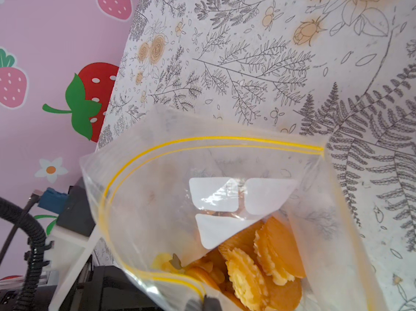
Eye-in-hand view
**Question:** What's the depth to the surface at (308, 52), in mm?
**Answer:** 210 mm

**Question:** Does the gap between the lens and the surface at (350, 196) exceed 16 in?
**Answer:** no

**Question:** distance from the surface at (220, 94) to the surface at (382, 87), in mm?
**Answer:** 148 mm

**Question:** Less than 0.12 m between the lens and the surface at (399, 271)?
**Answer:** no

